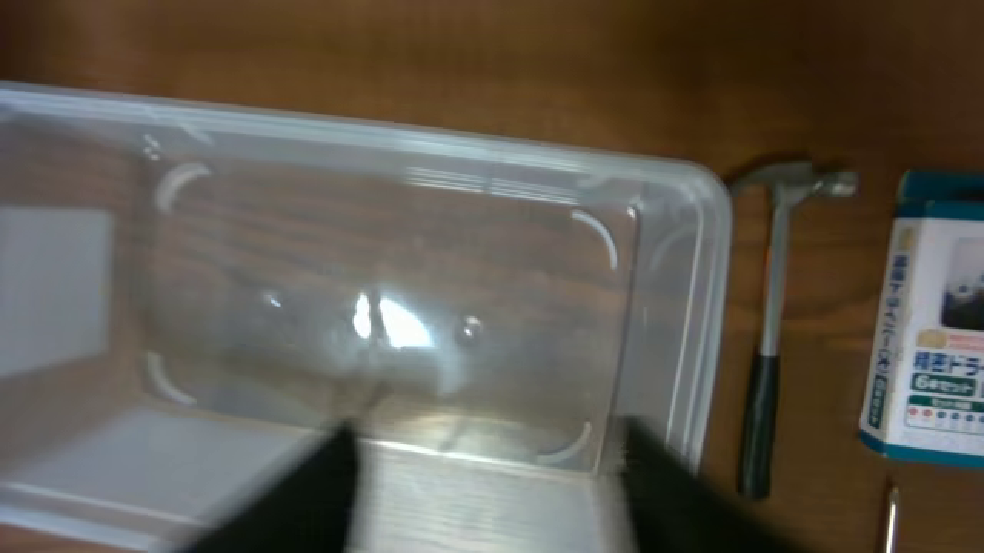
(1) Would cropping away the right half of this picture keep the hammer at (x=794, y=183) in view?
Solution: no
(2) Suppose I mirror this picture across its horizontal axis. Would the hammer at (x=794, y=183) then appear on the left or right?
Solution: right
